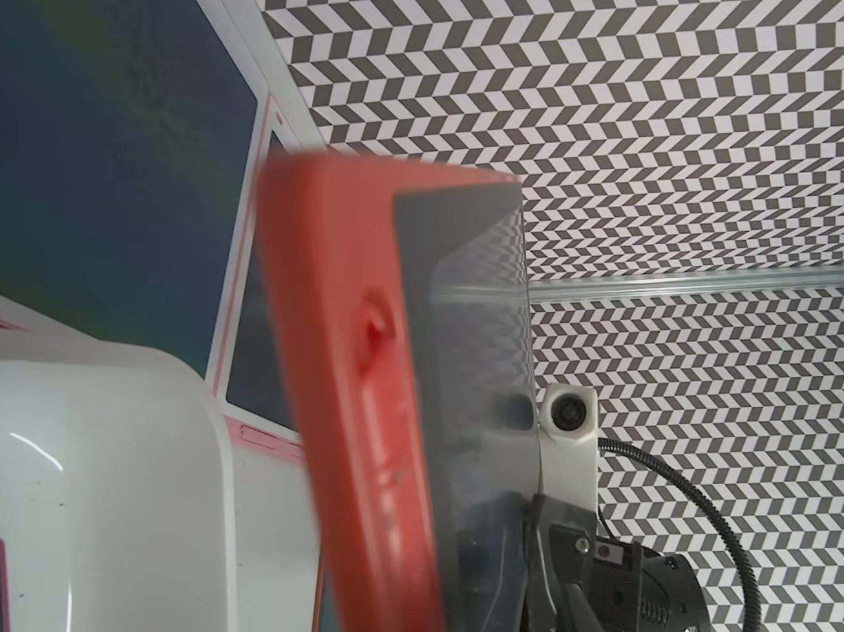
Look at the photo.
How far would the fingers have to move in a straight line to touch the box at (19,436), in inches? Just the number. 8.1
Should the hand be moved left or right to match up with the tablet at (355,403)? left
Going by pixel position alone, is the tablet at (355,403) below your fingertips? no
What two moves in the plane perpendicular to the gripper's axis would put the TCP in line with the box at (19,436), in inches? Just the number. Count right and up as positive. [-7.4, -1.0]
